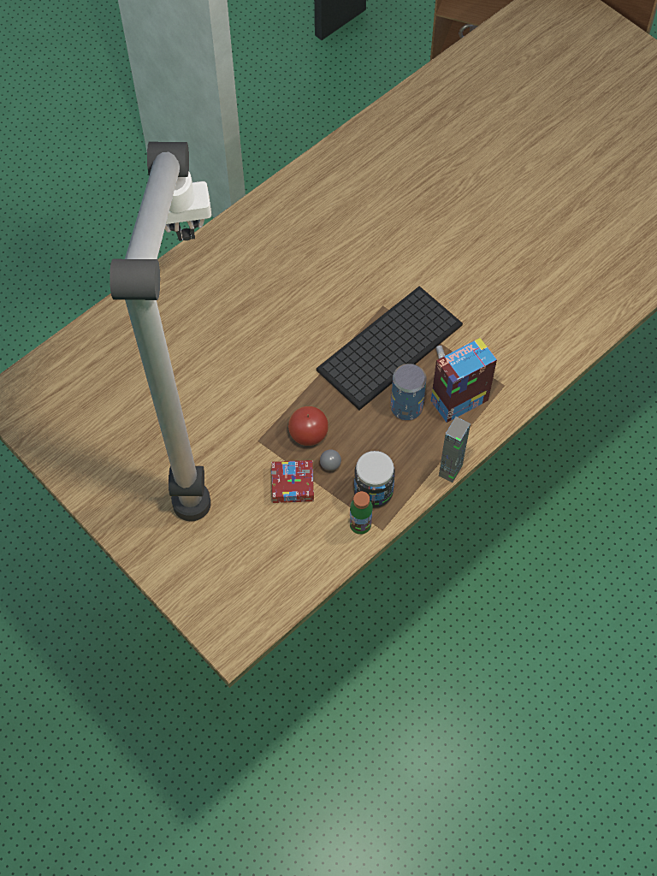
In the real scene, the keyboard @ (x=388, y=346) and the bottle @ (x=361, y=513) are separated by 43cm, point to point.
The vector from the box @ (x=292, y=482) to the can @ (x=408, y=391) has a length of 29cm.
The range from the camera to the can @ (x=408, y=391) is 255cm.
